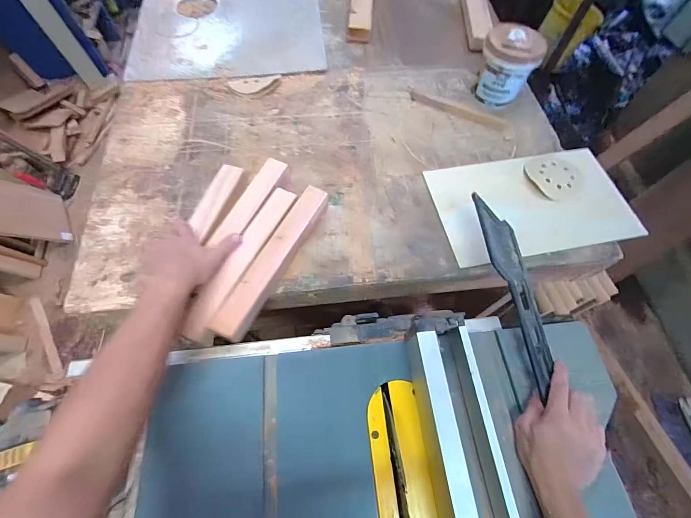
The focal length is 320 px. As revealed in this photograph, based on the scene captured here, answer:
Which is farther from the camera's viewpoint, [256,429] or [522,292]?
[522,292]

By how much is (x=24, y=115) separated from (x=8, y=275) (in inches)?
42.17

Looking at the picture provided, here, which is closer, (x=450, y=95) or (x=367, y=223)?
(x=367, y=223)

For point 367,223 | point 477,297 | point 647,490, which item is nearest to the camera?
point 367,223

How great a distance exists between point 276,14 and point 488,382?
3.464 feet

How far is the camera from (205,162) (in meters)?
0.674

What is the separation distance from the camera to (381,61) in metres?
0.861

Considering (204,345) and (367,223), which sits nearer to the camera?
(204,345)

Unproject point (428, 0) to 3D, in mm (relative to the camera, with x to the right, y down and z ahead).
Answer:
(241, -753, 945)

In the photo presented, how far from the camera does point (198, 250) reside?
0.494 m

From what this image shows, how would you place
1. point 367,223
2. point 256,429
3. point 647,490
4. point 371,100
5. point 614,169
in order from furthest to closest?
point 614,169
point 647,490
point 371,100
point 367,223
point 256,429

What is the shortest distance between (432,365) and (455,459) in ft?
0.334

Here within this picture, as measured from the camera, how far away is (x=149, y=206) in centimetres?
62.3

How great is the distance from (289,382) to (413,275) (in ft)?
0.904

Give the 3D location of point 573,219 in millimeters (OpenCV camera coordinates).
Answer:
(449, -78, 638)

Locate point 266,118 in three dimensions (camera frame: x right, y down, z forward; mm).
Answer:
(-182, -323, 742)

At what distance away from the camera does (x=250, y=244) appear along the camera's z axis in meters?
0.542

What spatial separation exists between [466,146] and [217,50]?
68.5 cm

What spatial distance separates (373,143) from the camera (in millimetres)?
715

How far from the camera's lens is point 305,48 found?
33.76 inches

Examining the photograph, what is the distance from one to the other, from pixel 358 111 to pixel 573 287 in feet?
2.498

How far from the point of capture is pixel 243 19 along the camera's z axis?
35.55 inches

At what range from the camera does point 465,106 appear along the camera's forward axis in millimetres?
775
